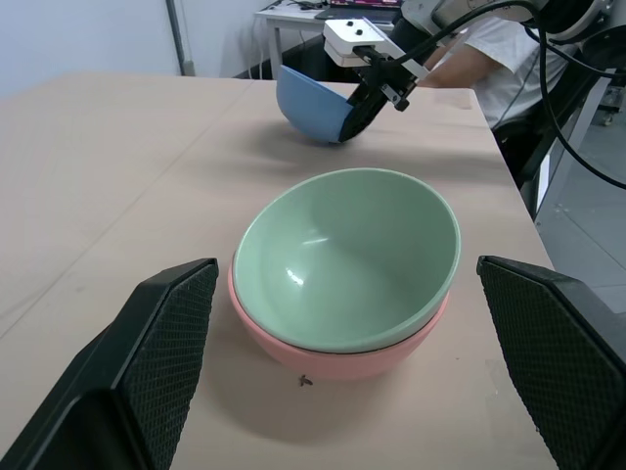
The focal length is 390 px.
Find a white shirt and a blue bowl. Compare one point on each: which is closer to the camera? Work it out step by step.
White shirt: at (510, 92), depth ≈ 90.1 cm
Blue bowl: at (316, 110), depth ≈ 45.0 cm
Depths: 45.0 < 90.1
Answer: blue bowl
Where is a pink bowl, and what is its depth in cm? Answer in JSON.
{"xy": [309, 362], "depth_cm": 19.6}
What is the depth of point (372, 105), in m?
0.43
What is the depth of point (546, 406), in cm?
7.2
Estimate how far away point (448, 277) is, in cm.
19.8
